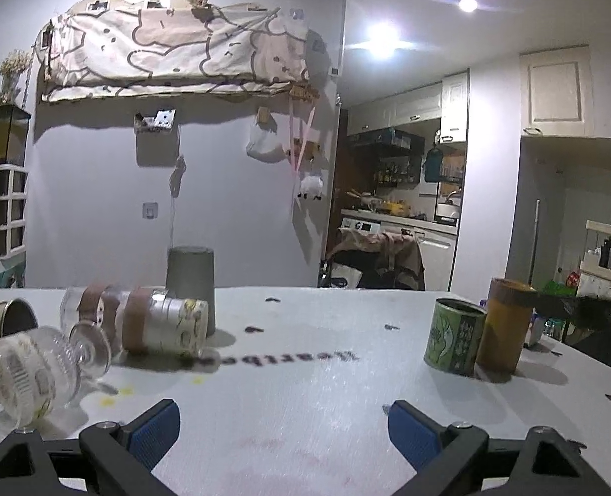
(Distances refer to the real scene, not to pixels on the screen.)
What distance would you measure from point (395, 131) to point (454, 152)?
795 millimetres

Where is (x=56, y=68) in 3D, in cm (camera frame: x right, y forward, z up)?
(-81.9, 96.8, 66.8)

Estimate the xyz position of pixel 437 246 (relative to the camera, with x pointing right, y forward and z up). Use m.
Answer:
(0.863, 2.360, 0.032)

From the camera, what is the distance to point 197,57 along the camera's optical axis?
46.24 inches

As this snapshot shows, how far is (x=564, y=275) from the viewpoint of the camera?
1889 millimetres

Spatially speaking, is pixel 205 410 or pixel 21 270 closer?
pixel 205 410

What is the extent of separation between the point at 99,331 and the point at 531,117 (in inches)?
81.52

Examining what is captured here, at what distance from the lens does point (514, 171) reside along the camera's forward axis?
177.2cm

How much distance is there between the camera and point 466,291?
81.72 inches

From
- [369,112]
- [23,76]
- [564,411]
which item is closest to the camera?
[564,411]

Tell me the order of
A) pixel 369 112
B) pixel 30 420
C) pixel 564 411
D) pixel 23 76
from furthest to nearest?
pixel 369 112, pixel 23 76, pixel 564 411, pixel 30 420

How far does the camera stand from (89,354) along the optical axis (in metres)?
0.31

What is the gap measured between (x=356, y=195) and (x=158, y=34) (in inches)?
108.41

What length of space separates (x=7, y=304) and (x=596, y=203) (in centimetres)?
247.6

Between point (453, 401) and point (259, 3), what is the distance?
1.49 metres

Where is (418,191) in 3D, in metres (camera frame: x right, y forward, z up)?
(1.014, 3.254, 0.533)

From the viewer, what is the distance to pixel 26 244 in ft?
3.49

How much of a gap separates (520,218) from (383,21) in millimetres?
1272

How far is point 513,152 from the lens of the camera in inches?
69.80

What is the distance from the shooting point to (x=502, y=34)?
5.001 feet

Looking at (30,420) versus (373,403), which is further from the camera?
(373,403)

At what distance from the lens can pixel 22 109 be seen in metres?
0.91

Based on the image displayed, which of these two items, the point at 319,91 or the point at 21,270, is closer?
the point at 21,270
